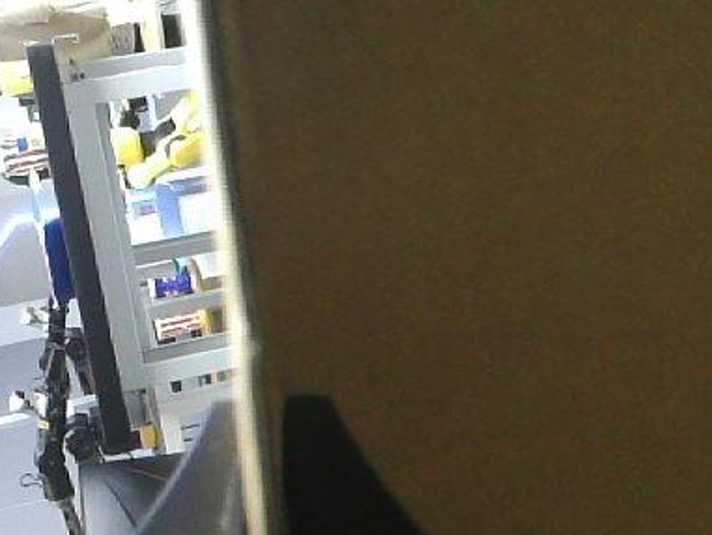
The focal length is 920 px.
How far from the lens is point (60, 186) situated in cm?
167.2

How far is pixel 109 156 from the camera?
1.705 m

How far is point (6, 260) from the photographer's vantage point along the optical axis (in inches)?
196.61

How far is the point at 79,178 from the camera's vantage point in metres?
1.673

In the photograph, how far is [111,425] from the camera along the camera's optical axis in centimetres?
176.5

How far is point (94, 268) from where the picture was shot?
5.627 feet

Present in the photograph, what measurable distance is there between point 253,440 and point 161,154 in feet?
10.537

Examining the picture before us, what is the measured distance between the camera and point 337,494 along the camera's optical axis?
0.092m

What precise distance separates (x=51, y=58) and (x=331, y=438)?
1646 millimetres

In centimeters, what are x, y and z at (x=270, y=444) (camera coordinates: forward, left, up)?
(10.4, 1.0, -2.0)

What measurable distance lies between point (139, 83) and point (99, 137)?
133 mm

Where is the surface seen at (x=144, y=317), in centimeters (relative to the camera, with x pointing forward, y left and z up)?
(182.6, 42.2, -10.0)

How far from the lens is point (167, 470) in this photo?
170.9 cm

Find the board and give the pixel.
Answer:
(516,193)
